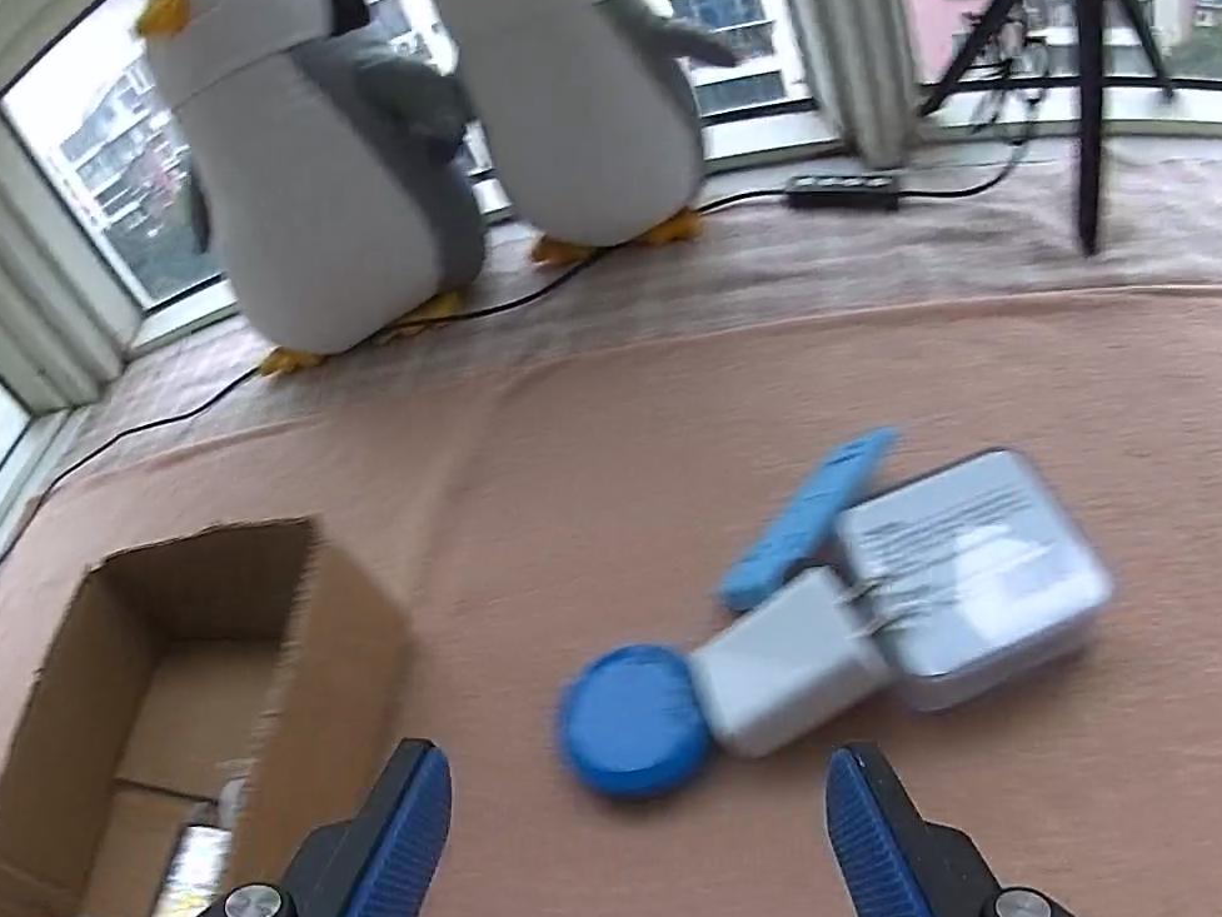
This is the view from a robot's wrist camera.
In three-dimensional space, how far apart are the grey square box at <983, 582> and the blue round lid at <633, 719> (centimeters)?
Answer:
11.2 centimeters.
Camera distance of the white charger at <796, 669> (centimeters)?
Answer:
20.7 centimeters.
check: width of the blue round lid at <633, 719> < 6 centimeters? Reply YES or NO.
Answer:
YES.
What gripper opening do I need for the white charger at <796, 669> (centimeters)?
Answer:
5.2 centimeters.
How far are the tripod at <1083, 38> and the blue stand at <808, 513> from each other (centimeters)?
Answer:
28.1 centimeters.
